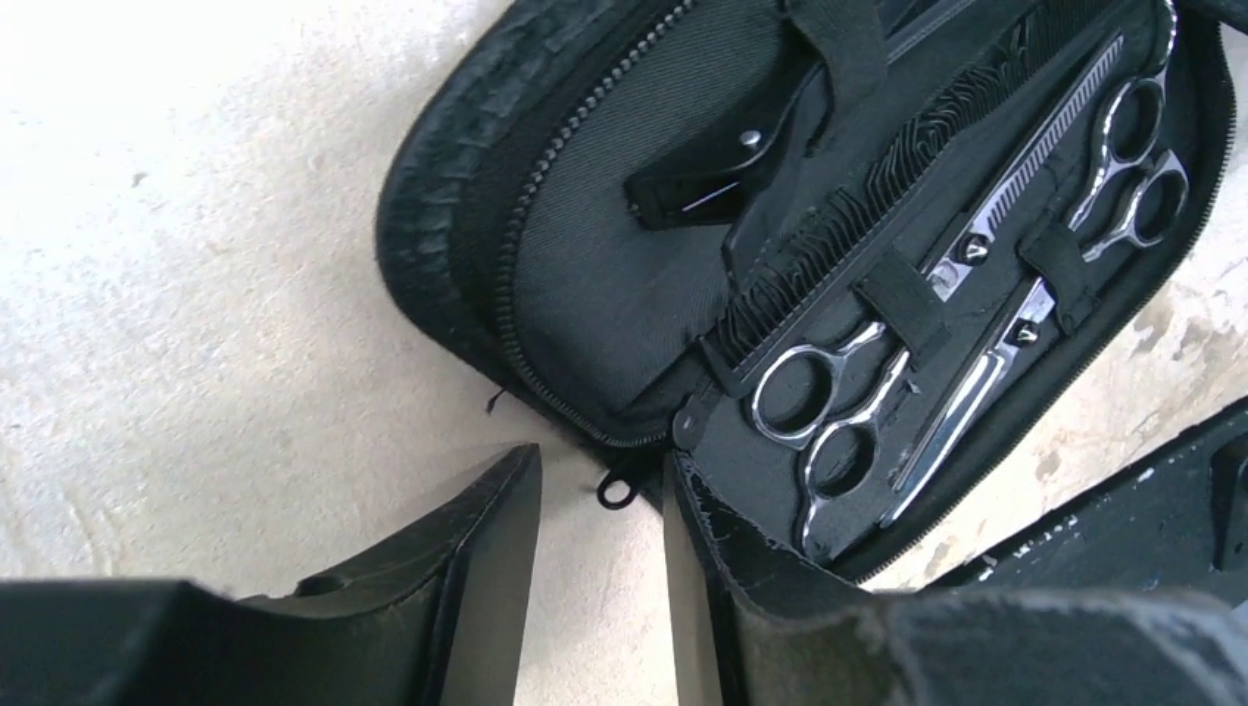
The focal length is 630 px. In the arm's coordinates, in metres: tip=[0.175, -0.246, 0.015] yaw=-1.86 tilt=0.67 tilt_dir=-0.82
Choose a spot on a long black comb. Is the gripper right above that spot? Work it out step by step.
Long black comb: pixel (764, 312)
Going straight down, the gripper lands at: (592, 453)
Gap right in the image ≈ 0.039 m
Gap up in the image ≈ 0.034 m
Image right, in the arm's axes = (cos(yaw), sin(yaw)) = (cos(-1.86), sin(-1.86)) = (-0.285, -0.958)
Image up, in the arm's axes = (-sin(yaw), cos(yaw)) = (0.958, -0.285)
Move = gap right × image right + gap up × image up = 0.039 × (-0.285, -0.958) + 0.034 × (0.958, -0.285) = (0.021, -0.047) m
Goal = tip + move = (0.175, -0.246) + (0.021, -0.047) = (0.196, -0.293) m
Distance to move = √(0.021² + (-0.047)²) = 0.051 m
Lined up (within 0.02 m)? 0.051 ≥ 0.02, so no
